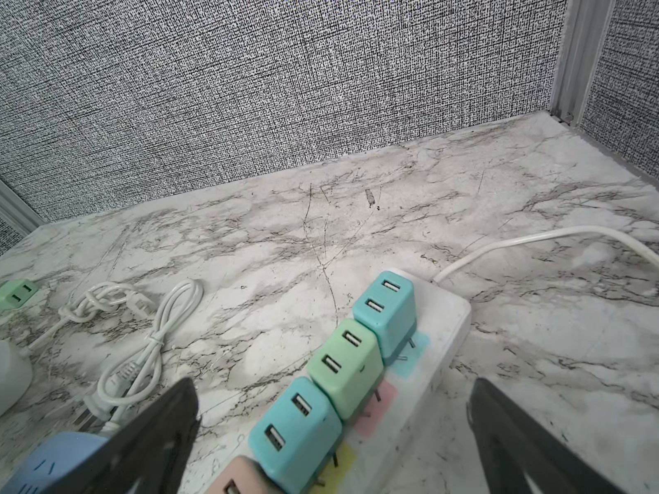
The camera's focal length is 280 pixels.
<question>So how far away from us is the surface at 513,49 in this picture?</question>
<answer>43.4 cm</answer>
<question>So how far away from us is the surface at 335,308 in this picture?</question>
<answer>28.4 cm</answer>
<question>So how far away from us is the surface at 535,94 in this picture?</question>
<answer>47.0 cm</answer>
